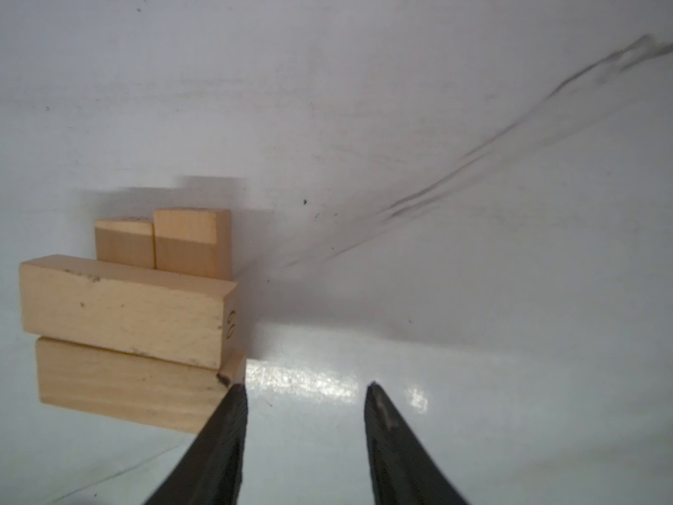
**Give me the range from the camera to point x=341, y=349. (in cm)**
Close to 12.1 cm.

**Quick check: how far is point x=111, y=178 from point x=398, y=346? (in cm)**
About 13.6 cm apart.

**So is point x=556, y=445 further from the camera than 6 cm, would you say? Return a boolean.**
True

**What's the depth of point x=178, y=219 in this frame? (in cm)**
Looks like 9.6 cm.

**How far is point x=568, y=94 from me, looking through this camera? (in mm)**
102 mm or so.

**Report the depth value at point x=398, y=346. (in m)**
About 0.120 m from the camera.

